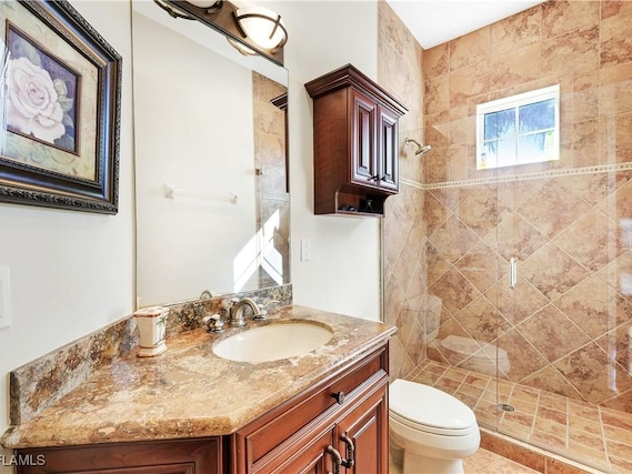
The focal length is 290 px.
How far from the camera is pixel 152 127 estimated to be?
1.00 m

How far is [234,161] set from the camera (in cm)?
127

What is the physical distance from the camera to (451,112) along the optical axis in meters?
2.57

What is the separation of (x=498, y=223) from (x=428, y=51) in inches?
67.3

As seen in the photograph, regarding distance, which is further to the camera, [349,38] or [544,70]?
[544,70]

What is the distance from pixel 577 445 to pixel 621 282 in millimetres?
1081

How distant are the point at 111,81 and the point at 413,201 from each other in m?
2.17

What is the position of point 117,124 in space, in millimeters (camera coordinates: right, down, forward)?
(-552, -312, 833)

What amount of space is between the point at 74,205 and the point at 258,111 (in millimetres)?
879

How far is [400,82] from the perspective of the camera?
234 centimetres

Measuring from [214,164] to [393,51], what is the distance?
1.85 meters

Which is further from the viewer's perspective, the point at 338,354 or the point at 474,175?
the point at 474,175

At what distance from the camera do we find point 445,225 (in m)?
2.55

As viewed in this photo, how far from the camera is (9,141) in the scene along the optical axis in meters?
0.55

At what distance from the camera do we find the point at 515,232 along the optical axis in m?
2.27

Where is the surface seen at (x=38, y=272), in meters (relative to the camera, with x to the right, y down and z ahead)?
(-0.56, 0.07, 0.61)

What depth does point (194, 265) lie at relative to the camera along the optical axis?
1130 millimetres

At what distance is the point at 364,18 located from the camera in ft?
6.33

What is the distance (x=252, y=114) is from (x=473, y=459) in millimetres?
2255

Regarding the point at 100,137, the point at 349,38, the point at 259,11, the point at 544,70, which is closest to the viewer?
the point at 100,137

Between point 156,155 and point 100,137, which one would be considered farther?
point 156,155

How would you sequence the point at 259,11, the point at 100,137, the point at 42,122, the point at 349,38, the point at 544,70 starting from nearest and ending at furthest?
1. the point at 42,122
2. the point at 100,137
3. the point at 259,11
4. the point at 349,38
5. the point at 544,70

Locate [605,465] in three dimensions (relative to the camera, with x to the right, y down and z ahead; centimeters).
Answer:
(151, 119, 148)
